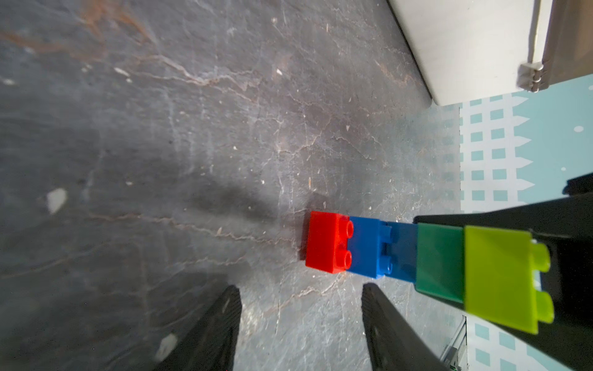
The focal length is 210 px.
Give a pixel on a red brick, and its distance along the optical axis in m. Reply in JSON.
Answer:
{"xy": [325, 245], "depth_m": 0.123}

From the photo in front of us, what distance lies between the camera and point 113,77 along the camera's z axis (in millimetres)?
69

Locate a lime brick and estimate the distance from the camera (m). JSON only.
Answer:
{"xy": [500, 276], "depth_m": 0.082}

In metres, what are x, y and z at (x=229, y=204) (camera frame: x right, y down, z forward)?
(-0.032, 0.011, 0.098)

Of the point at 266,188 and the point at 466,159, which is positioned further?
the point at 466,159

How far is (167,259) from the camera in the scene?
3.10 inches

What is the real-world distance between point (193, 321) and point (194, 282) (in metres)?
0.015

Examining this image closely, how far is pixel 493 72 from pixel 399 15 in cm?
17.2

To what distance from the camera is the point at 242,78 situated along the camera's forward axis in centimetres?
10.5

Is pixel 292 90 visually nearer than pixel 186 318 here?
No

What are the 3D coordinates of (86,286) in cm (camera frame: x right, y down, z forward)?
(-6.5, 3.0, 6.3)

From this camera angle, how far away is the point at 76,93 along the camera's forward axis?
0.063 meters

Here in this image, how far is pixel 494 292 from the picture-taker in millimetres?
82

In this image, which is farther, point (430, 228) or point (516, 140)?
point (516, 140)

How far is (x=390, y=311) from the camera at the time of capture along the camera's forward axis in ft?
0.248

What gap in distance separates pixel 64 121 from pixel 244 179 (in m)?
0.062

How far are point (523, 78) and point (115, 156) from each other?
1.535 ft

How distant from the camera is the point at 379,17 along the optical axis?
0.764ft

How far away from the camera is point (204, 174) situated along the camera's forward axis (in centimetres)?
9.0

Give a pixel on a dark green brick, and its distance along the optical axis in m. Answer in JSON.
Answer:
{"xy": [439, 262], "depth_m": 0.101}
